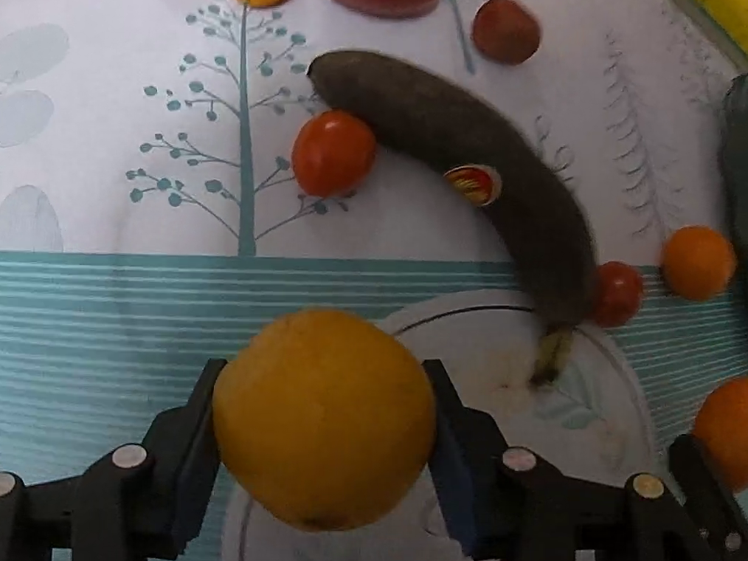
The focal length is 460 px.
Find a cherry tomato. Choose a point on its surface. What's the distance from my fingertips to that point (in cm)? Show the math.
Where the fingertips would meet: pixel (316, 376), depth ≈ 13.1 cm
Cherry tomato: pixel (334, 148), depth ≈ 14.7 cm
Forward = object depth − fingertip depth = 14.7 − 13.1 = 1.6 cm
Right of the fingertips ≈ 0.6 cm
Down from the fingertips ≈ -7.1 cm
Straight-line distance = √(forward² + right² + down²) = √(1.6² + 0.6² + (-7.1)²) = 7.3 cm
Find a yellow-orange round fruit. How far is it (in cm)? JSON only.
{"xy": [326, 408], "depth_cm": 7.7}
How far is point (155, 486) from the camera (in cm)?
6.9
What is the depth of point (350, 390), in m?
0.080
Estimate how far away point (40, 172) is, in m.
0.153
